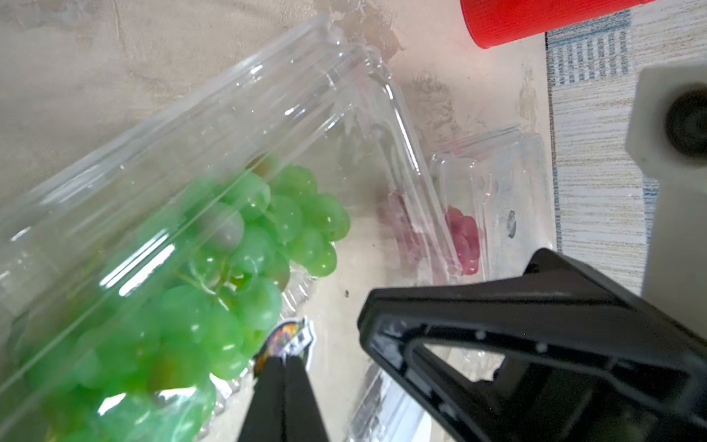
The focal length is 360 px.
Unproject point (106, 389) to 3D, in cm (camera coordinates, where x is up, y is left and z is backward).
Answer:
(-4.7, 7.3, -10.0)

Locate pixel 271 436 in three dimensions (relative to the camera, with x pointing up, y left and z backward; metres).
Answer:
(-0.037, 0.016, -0.070)

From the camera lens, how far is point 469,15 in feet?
1.28

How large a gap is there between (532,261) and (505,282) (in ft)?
0.15

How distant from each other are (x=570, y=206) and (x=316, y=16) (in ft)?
2.13

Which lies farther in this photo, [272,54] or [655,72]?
[272,54]

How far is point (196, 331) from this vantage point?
0.374 ft

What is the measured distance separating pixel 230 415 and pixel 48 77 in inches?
5.16

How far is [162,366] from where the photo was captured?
10.4cm

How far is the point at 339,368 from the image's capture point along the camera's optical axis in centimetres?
25.2

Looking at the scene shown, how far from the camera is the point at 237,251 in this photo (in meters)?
0.13

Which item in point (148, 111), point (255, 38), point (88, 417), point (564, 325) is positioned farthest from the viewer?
point (255, 38)

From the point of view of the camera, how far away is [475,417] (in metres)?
0.13

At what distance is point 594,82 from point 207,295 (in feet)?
2.48

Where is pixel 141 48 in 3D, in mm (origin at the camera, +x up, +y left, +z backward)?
(72, 94, -137)

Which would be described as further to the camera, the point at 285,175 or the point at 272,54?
the point at 272,54

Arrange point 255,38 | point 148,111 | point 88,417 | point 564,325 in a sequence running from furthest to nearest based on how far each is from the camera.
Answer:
1. point 255,38
2. point 148,111
3. point 564,325
4. point 88,417

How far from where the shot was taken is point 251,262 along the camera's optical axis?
0.13 metres

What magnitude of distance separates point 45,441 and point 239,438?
72mm

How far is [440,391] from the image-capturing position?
125 millimetres

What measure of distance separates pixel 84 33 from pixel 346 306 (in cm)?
20.9

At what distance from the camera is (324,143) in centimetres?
23.1
